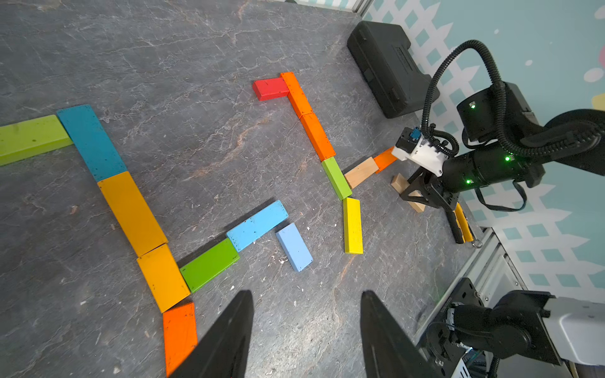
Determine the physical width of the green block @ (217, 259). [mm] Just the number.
29
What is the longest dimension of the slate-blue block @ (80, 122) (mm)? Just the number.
89
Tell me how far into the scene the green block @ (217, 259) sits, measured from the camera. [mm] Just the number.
254
